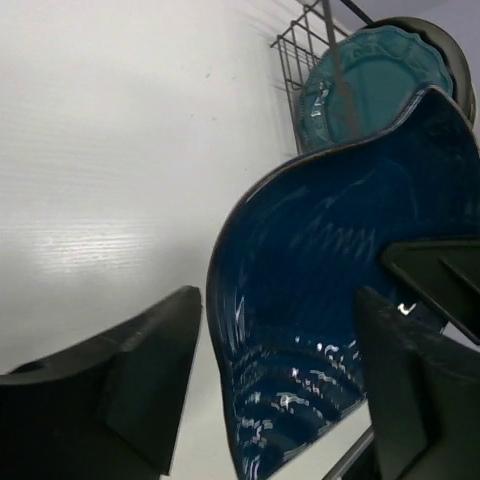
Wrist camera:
How far to the side of the end effector does the dark-blue plate located at (301, 242) lie?
Looks like 1.0 centimeters to the right.
